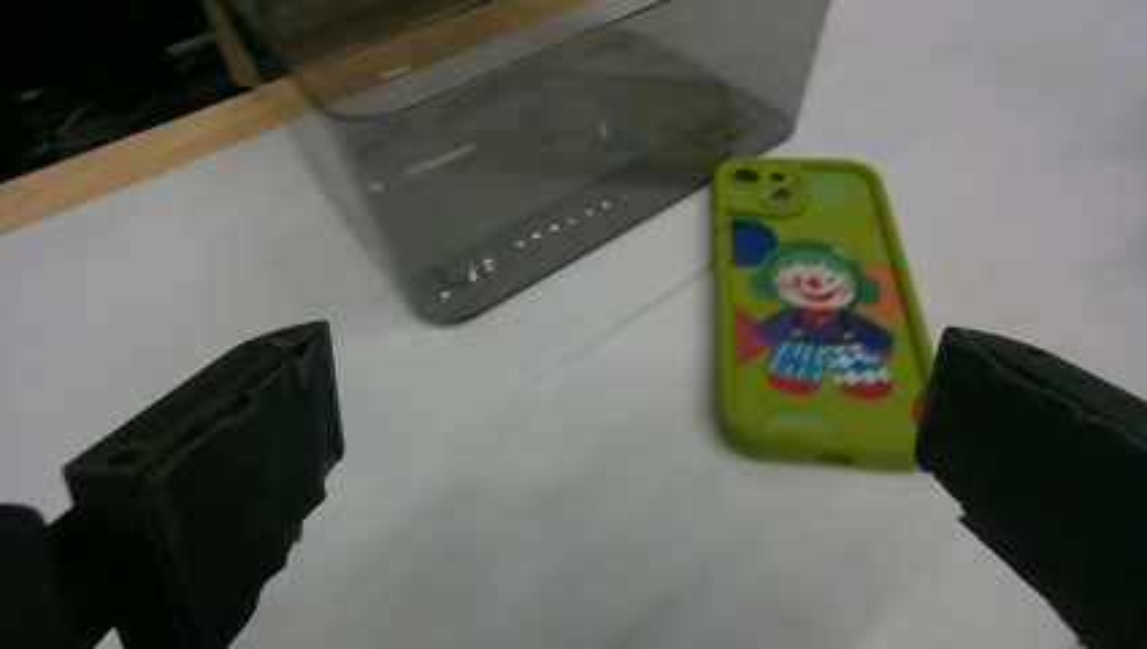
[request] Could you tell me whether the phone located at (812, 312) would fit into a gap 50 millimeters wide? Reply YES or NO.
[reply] NO
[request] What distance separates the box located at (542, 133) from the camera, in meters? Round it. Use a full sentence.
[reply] From where the picture was taken, the box located at (542, 133) is about 0.20 meters away.
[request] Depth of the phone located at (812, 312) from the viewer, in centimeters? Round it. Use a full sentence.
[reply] The phone located at (812, 312) lies at roughly 22 centimeters from the camera.
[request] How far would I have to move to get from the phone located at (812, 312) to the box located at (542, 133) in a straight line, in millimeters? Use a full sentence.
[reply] From the phone located at (812, 312) to the box located at (542, 133) it is 120 millimeters.
